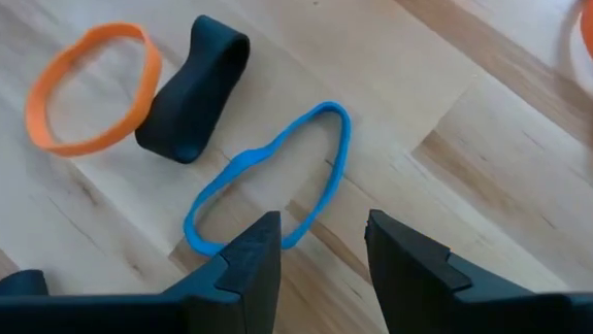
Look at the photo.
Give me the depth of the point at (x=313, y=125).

12.9 cm

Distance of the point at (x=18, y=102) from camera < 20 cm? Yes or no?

Yes

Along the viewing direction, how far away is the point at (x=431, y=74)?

12.8 cm

